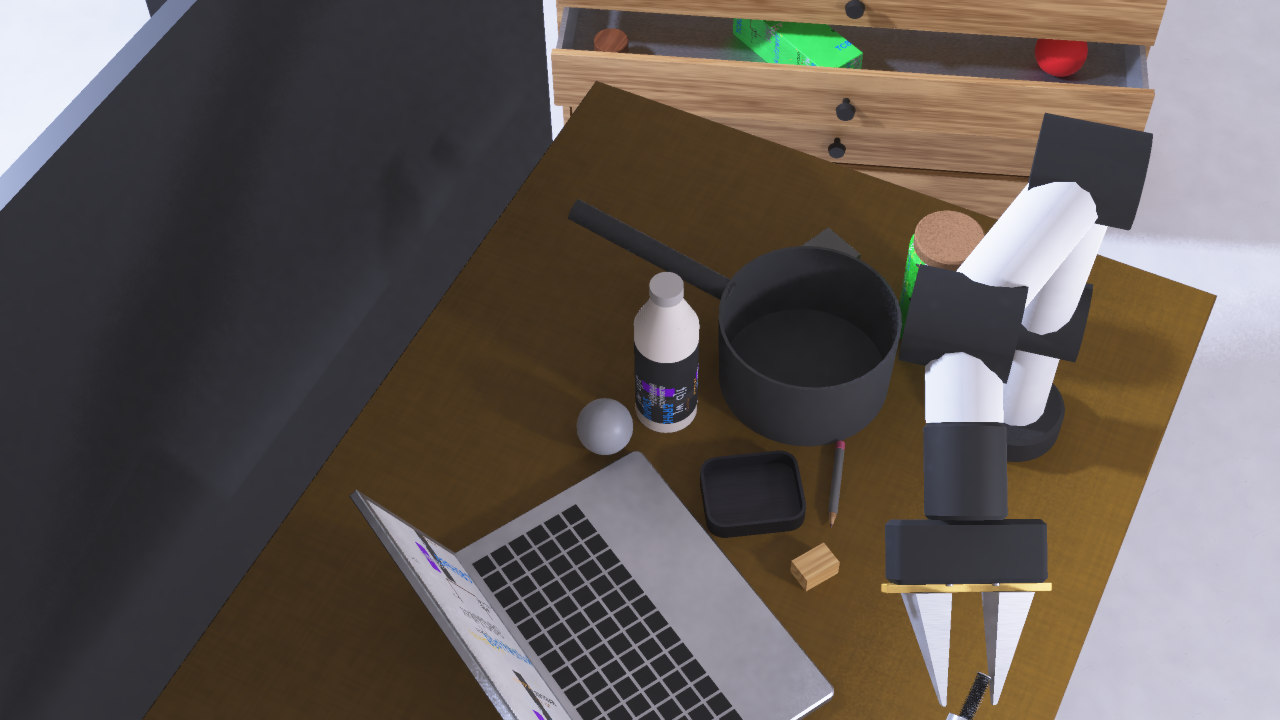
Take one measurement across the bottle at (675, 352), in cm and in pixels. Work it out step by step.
True size ≈ 5.8 cm
Endpoints: (634, 352), (698, 352)
Size in the image = 698 − 634 = 64 px
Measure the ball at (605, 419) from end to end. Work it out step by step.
True size ≈ 5.2 cm
Endpoints: (605, 398), (605, 454)
Size in the image = 454 − 398 = 56 px
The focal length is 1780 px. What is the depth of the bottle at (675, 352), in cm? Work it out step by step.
Distance = focal length × true size / size in the image = 1780 × 5.8 / 64 = 161.3 cm
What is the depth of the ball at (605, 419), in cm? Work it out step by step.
Distance = focal length × true size / size in the image = 1780 × 5.2 / 56 = 165.3 cm
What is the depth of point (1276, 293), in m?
2.79
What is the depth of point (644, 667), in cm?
153.1
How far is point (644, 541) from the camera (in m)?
1.61
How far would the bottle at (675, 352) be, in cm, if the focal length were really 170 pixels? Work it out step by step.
Distance = focal length × true size / size in the image = 170 × 5.8 / 64 = 15.4 cm
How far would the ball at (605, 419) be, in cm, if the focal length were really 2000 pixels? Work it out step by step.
Distance = focal length × true size / size in the image = 2000 × 5.2 / 56 = 185.7 cm
